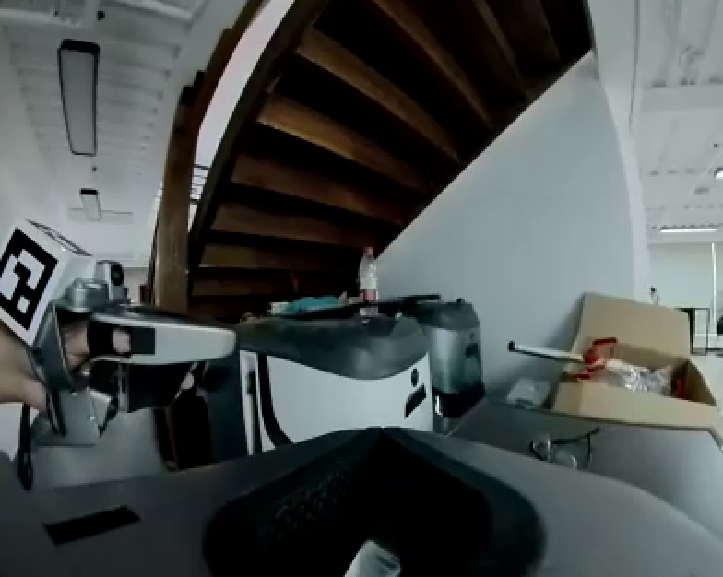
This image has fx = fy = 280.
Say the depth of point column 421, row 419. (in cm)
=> Estimated at 77.4 cm.
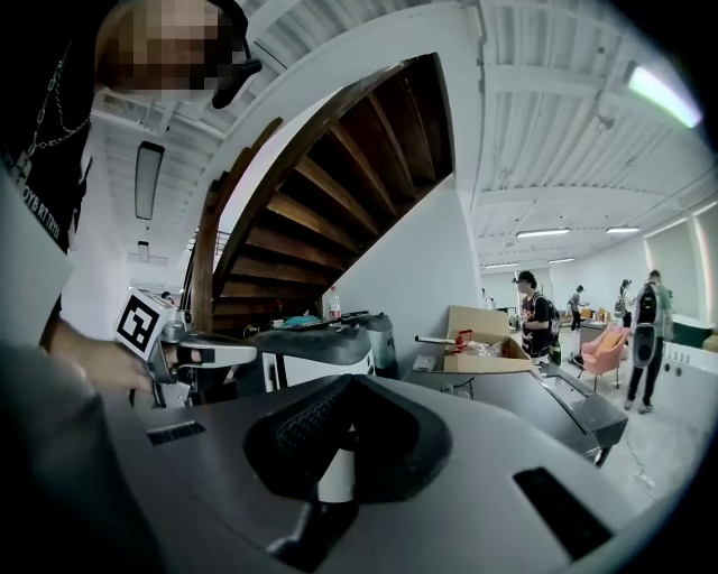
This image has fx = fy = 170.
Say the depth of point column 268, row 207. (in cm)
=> Estimated at 86.8 cm.
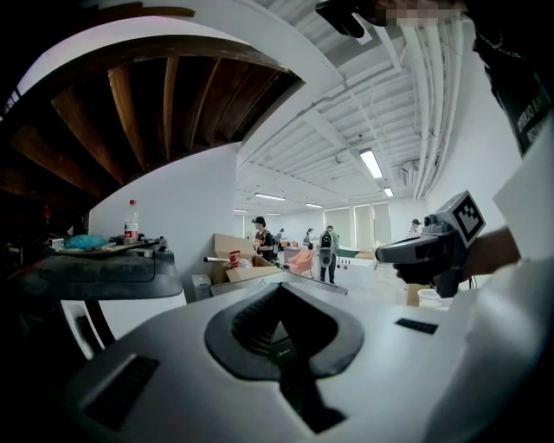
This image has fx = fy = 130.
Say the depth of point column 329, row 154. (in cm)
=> Estimated at 233.4 cm.
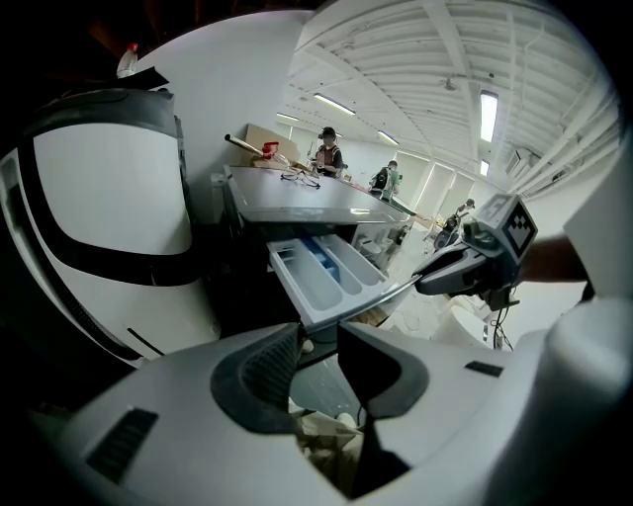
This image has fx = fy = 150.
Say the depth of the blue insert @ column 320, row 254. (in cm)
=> Estimated at 19.1 cm.
